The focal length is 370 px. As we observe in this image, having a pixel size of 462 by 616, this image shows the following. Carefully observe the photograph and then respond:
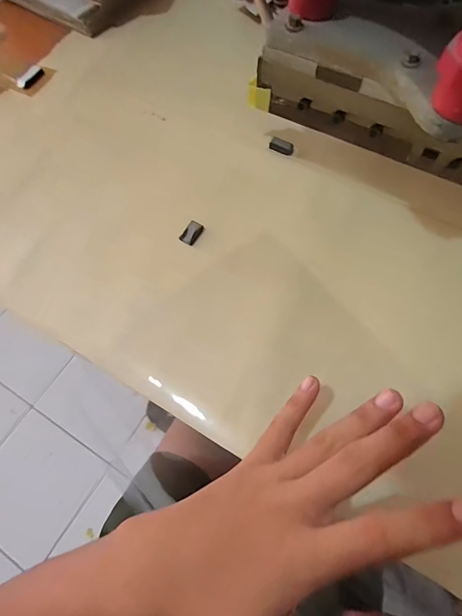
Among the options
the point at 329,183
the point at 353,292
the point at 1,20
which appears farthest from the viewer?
the point at 1,20

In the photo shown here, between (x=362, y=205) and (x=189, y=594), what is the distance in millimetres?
315

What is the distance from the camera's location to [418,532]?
155mm

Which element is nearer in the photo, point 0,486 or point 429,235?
point 429,235

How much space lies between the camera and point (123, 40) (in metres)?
0.479

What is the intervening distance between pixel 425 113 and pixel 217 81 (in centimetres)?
31.1

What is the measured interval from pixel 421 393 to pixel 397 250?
12.6 cm

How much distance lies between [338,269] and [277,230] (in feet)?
0.217

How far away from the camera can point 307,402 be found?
0.745ft

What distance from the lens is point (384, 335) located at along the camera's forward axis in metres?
0.285

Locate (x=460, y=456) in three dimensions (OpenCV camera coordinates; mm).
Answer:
(153, 99, 247)

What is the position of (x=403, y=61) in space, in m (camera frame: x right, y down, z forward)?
(0.104, -0.148, 0.222)

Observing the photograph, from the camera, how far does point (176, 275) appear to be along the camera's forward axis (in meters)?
0.315

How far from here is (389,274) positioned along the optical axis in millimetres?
315

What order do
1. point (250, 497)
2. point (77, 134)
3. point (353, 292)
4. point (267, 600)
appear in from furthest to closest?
point (77, 134), point (353, 292), point (250, 497), point (267, 600)

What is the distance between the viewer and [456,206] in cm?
32.9

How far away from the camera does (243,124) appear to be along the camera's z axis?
40.1 cm

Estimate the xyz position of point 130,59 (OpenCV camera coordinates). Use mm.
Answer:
(-126, -312, 463)

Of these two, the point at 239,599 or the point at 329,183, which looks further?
the point at 329,183

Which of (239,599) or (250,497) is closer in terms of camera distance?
(239,599)

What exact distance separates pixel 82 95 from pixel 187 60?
0.136 m

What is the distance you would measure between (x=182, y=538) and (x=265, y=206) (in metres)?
0.272

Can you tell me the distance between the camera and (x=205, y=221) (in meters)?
0.340
